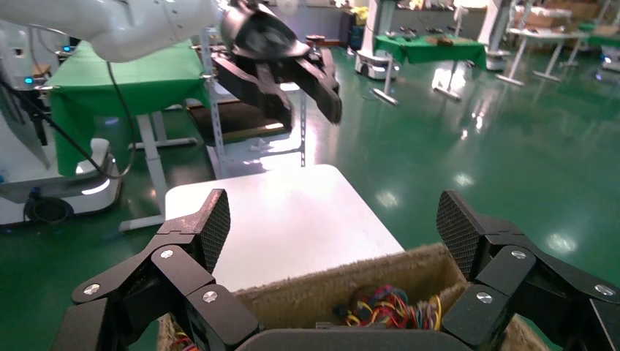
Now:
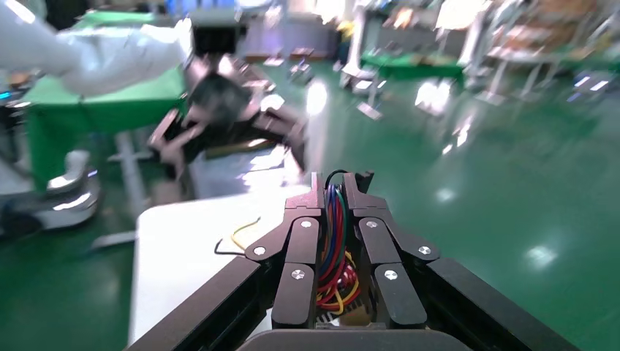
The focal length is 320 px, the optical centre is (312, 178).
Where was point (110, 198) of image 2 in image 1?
[131, 185]
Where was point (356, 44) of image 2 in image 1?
[370, 26]
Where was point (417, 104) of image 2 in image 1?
[433, 88]
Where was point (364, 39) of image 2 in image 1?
[378, 20]
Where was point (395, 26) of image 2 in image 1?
[412, 6]
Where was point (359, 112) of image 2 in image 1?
[374, 97]
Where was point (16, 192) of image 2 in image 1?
[44, 178]
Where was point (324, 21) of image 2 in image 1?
[338, 3]
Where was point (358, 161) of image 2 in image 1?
[374, 146]
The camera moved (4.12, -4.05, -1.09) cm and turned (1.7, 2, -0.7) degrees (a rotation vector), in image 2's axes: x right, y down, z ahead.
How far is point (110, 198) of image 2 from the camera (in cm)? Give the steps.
Match in image 1: (131, 185)
Lens distortion: small
With the camera's turn undone = (131, 185) rotated by (-1.7, -2, 0.7) degrees = (116, 192)
Parallax in x = 116 - 110 = 6 px, too small to triangulate
Depth ~ 189.1 cm
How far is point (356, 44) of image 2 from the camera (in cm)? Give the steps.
Match in image 1: (370, 26)
Lens distortion: small
With the camera's turn undone = (370, 26) rotated by (-1.7, -2, 0.7) degrees = (360, 39)
Parallax in y = 39 - 44 = -5 px, too small to triangulate
Depth ~ 389.4 cm
